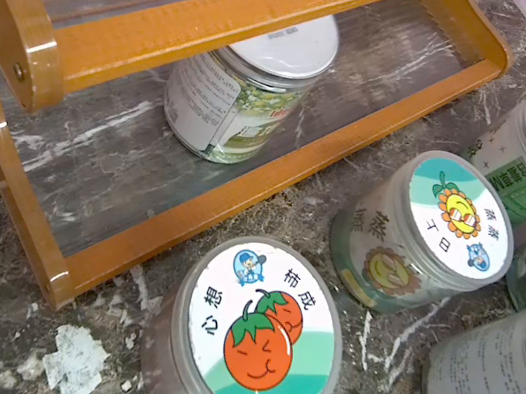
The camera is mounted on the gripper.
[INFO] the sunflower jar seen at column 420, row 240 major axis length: 11.5 cm
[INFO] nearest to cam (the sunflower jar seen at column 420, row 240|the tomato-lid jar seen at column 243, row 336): the tomato-lid jar
